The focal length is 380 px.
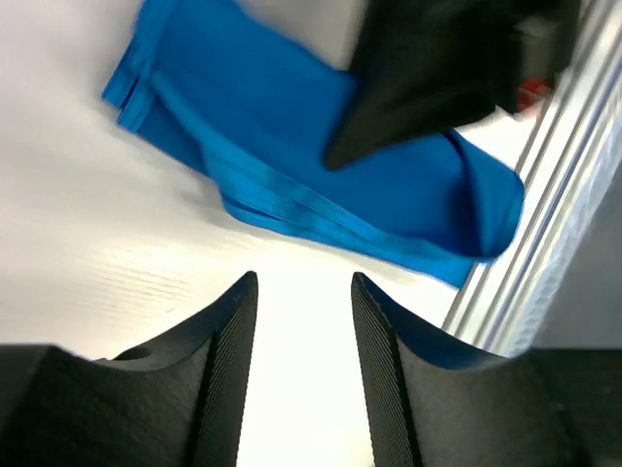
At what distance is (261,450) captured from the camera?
0.890 ft

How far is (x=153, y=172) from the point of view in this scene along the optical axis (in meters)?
0.188

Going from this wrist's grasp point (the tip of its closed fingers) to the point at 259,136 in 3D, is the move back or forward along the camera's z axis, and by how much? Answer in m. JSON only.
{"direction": "forward", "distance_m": 0.020}

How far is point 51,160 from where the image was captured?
16.8cm

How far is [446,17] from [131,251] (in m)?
0.172

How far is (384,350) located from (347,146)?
105 mm

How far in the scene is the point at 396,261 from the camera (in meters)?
0.238

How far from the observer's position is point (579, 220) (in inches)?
14.37

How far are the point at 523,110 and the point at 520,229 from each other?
20.5cm

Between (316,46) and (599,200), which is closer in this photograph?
(316,46)

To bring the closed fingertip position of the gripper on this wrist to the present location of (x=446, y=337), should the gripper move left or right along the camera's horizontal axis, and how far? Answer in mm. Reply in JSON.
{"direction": "right", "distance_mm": 34}

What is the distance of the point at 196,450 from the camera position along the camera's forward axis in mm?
73

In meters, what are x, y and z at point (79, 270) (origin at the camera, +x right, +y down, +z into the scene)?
(-0.114, 0.017, 0.186)

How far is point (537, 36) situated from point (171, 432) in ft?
0.487

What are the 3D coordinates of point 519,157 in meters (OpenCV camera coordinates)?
(0.167, -0.063, 0.304)

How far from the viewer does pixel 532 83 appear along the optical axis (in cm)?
14.1

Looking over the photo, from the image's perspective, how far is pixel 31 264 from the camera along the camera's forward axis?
0.176 m

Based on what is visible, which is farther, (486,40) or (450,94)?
(450,94)

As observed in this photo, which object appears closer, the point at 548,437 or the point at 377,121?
the point at 548,437

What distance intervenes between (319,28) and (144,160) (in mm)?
115

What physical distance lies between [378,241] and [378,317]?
0.121m

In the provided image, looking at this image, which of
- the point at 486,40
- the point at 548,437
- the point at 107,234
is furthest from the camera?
the point at 107,234

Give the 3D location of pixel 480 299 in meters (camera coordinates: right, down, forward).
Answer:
(0.148, 0.056, 0.333)

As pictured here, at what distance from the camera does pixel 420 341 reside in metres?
0.084

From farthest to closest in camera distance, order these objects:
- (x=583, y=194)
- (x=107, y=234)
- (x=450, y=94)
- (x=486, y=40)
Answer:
(x=583, y=194)
(x=107, y=234)
(x=450, y=94)
(x=486, y=40)

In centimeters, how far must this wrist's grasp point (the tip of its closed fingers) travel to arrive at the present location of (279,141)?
6.6

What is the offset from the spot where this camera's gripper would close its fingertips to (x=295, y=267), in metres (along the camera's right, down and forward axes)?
(-0.007, 0.001, 0.091)
